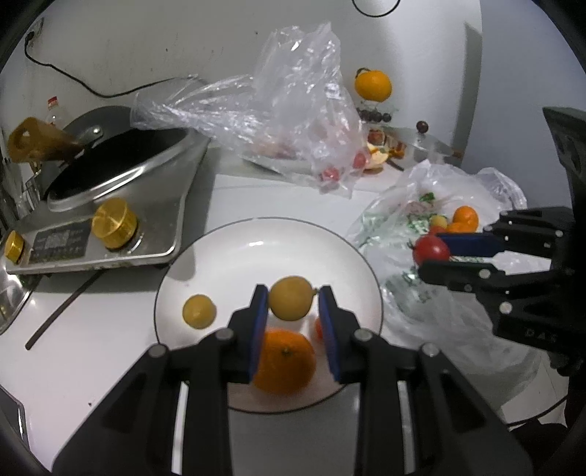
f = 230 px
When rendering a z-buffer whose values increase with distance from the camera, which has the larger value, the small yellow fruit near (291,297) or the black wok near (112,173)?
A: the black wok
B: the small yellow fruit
A
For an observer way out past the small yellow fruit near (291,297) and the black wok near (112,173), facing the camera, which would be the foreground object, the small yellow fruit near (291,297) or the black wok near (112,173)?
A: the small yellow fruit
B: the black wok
B
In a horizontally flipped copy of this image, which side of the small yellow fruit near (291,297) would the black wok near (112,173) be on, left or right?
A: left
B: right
B
